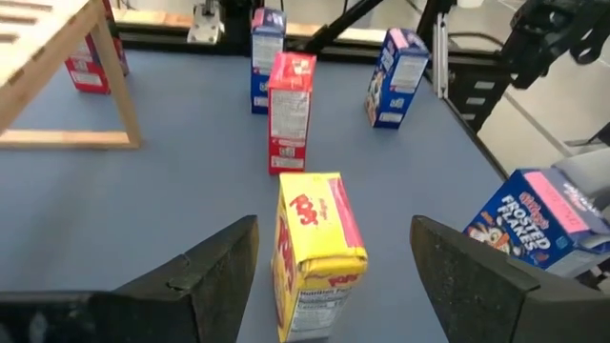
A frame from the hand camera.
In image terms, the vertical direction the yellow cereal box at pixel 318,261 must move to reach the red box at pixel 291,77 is up.
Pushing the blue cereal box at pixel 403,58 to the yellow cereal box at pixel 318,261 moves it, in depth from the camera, closer
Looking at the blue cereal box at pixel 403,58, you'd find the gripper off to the left in this shot.
